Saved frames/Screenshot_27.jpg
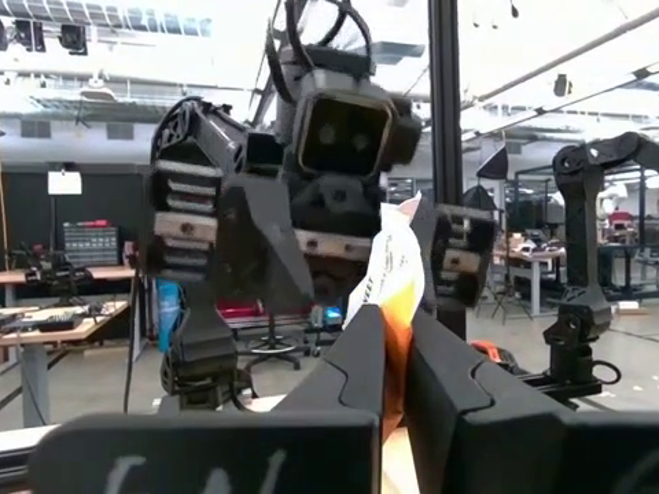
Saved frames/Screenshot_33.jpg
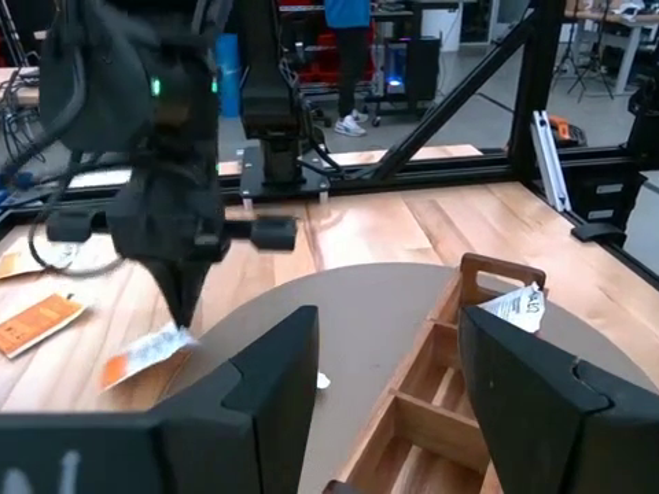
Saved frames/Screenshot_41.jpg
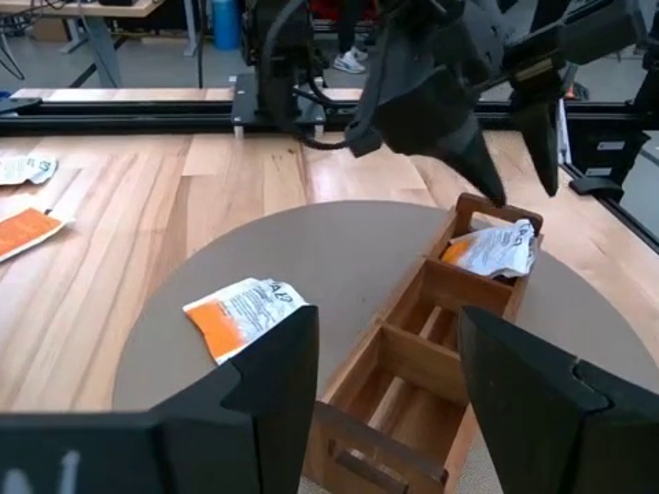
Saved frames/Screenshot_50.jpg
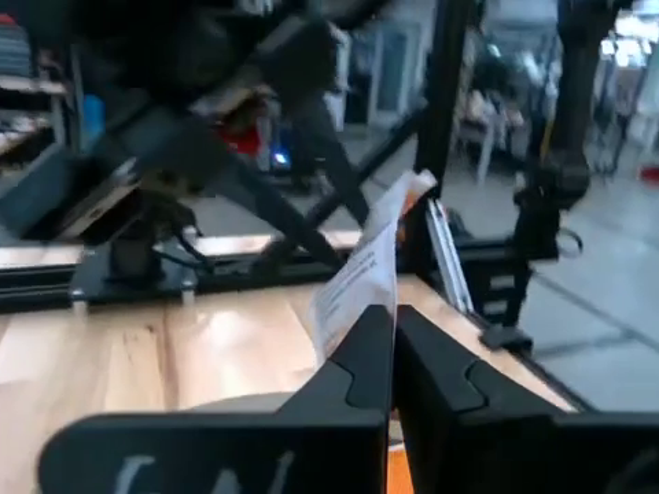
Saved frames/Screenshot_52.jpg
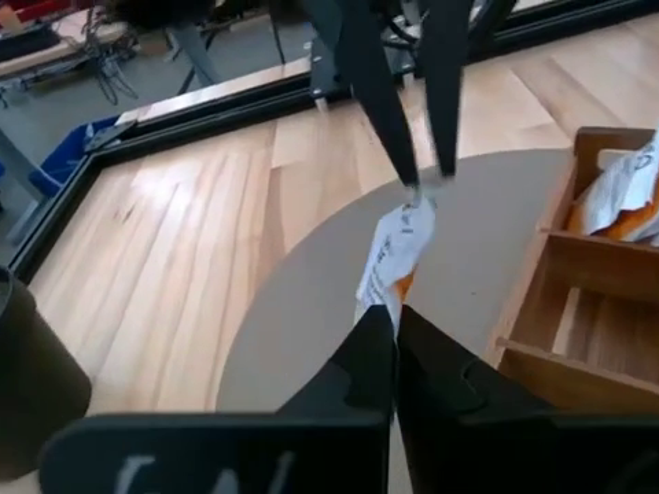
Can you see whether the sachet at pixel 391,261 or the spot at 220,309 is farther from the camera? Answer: I'd go with the spot at 220,309.
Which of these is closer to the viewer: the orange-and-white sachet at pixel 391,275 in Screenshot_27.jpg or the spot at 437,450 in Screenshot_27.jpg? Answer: The spot at 437,450 in Screenshot_27.jpg, I think.
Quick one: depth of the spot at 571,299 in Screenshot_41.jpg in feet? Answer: That's 1.2 ft.
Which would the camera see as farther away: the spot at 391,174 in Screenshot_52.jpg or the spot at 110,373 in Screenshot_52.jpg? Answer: The spot at 391,174 in Screenshot_52.jpg.
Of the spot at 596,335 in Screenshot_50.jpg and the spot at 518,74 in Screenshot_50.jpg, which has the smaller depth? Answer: The spot at 596,335 in Screenshot_50.jpg, by the look of it.
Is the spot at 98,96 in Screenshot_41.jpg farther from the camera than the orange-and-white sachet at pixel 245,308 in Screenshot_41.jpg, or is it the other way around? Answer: The farther one is the spot at 98,96 in Screenshot_41.jpg.
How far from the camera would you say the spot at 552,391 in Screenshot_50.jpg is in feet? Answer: 1.3 ft, roughly.
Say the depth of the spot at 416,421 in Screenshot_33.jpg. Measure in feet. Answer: The spot at 416,421 in Screenshot_33.jpg sits about 0.9 ft away.
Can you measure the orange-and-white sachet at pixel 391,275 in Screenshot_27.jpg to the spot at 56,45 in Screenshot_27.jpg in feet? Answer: approx 16.1 ft
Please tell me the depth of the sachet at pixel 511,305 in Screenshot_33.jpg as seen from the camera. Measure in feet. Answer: Its depth is about 1.0 ft.
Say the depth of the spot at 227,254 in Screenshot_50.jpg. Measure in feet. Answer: The camera is 2.0 ft from the spot at 227,254 in Screenshot_50.jpg.
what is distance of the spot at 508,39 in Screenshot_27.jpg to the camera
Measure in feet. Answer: The spot at 508,39 in Screenshot_27.jpg sits about 13.0 ft away.
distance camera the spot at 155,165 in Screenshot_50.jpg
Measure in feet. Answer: Close to 0.5 ft.
